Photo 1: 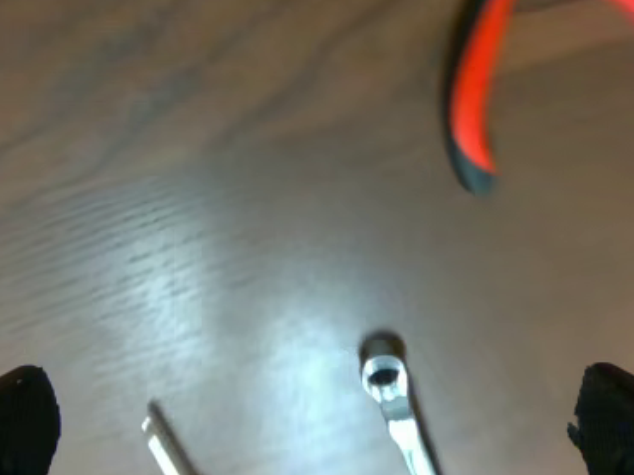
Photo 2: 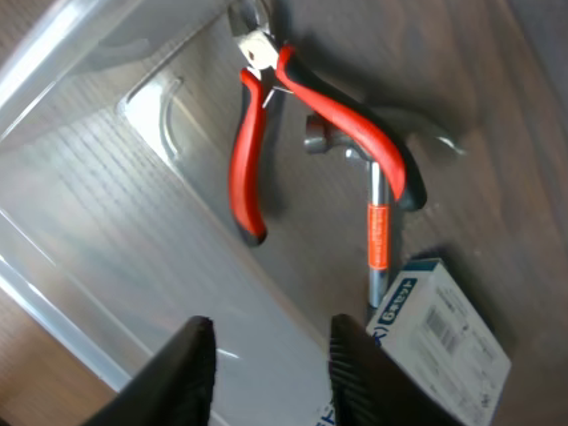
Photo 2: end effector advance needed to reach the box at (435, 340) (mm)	76
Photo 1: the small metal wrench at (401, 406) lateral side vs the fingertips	right
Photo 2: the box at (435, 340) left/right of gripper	right
